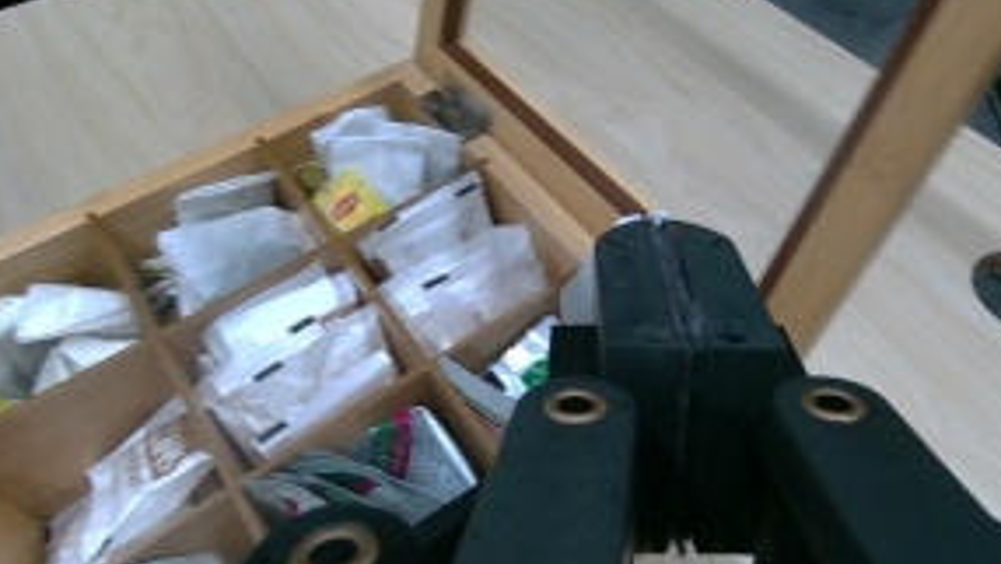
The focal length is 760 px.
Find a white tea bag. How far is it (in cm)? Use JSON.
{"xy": [68, 310], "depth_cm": 27.9}
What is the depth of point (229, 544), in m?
0.237
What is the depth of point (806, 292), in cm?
23.4
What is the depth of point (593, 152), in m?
0.300
